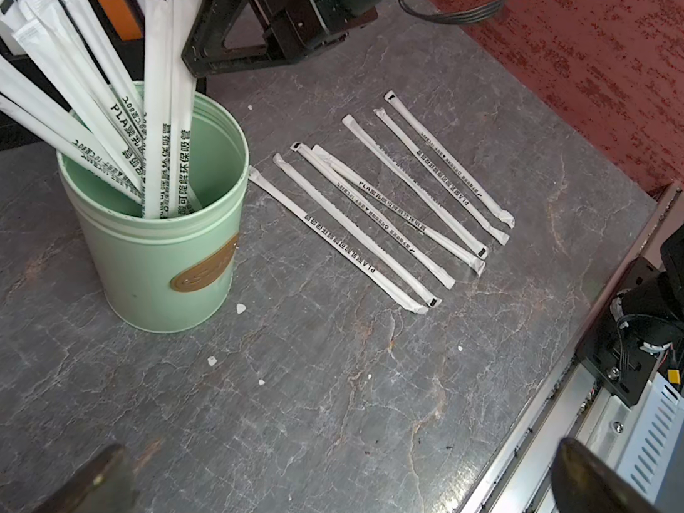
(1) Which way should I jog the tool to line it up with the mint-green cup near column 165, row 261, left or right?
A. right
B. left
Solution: B. left
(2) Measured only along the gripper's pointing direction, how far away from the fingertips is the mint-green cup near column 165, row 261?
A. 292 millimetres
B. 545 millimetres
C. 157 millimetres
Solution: C. 157 millimetres
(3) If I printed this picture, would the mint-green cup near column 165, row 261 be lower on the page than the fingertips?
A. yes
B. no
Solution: B. no
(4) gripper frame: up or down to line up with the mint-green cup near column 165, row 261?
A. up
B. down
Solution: B. down
